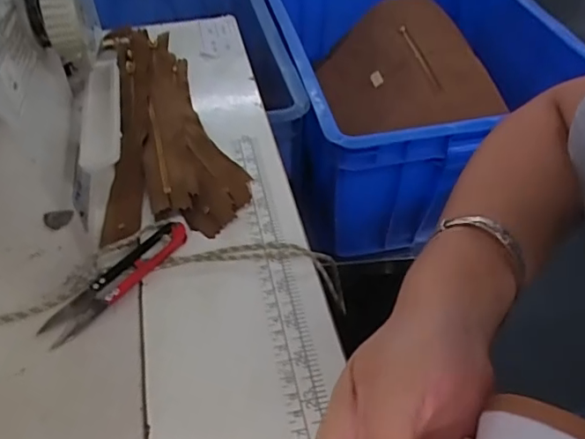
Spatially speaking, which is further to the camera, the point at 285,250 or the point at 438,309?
the point at 285,250

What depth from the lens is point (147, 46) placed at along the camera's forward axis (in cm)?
47.7

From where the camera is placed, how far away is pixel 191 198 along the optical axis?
1.227 ft

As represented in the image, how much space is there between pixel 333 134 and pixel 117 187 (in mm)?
241

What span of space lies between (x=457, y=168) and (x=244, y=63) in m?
0.260

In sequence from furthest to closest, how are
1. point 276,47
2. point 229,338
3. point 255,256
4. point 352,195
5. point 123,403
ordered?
point 276,47 → point 352,195 → point 255,256 → point 229,338 → point 123,403

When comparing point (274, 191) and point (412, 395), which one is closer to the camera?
point (412, 395)

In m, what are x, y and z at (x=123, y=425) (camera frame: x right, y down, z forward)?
(-0.088, 0.107, 0.278)

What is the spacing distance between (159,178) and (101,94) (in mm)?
69

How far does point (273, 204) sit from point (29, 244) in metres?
0.163

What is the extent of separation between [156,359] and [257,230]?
0.112 m

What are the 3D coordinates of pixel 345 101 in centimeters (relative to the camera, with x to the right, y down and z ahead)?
(8.4, -18.5, 84.9)

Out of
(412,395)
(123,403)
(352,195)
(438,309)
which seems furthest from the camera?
(352,195)

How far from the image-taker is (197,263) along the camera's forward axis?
1.140 ft

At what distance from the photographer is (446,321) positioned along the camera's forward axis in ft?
0.824

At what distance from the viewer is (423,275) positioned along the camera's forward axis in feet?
0.930

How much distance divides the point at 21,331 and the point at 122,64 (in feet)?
0.816

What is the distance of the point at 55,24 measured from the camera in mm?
298

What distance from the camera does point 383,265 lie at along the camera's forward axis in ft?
2.308

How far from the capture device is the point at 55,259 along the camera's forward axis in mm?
317

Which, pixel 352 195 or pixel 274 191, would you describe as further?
pixel 352 195

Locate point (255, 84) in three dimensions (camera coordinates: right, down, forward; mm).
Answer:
(-34, -123, 491)

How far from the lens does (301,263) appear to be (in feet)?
1.134
